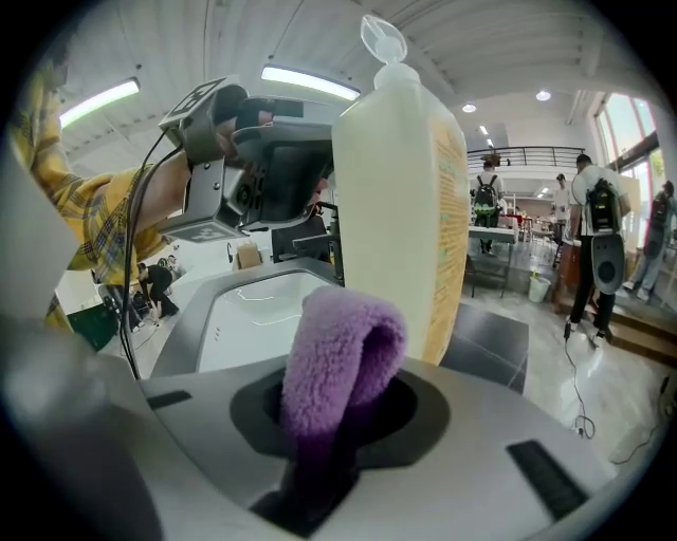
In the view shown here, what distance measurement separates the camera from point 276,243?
54.66 inches

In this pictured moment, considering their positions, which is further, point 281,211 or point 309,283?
point 309,283

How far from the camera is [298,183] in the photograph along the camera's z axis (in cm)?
12.7

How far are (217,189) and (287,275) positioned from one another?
497mm

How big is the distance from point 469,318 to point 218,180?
34.3 cm

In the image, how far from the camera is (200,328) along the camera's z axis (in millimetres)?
254

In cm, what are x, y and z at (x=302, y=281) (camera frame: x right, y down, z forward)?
(-14.4, 3.6, 56.3)

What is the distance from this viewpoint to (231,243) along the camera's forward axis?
446.0 cm

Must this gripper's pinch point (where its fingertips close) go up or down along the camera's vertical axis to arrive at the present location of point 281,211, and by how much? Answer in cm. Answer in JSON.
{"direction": "up", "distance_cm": 10.7}

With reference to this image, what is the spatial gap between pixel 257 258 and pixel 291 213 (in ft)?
17.581

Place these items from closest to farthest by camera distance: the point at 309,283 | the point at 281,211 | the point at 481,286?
1. the point at 281,211
2. the point at 309,283
3. the point at 481,286

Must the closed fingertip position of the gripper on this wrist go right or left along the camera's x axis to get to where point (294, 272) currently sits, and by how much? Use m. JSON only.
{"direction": "left", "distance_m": 0.172}

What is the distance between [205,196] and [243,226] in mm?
43

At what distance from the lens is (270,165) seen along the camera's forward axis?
11.3 cm

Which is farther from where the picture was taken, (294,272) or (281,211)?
(294,272)

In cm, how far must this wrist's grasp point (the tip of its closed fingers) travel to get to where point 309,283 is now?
43.0

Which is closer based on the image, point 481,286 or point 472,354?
point 472,354

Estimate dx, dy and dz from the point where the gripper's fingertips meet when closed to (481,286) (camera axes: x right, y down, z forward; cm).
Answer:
(191.9, 15.9, 167.8)

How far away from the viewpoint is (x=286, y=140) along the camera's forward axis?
3.94 inches

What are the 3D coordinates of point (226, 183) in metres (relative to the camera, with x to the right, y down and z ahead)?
(-0.083, -0.064, 0.092)

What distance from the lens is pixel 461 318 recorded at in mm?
213

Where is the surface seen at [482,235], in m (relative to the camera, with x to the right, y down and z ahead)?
(1.669, -0.433, 1.519)

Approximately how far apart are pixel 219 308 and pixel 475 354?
0.510 meters

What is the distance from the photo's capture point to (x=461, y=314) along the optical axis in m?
0.224

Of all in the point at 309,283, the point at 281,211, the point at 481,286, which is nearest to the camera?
the point at 281,211

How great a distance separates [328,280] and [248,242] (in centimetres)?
534.3

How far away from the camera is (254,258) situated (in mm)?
4703
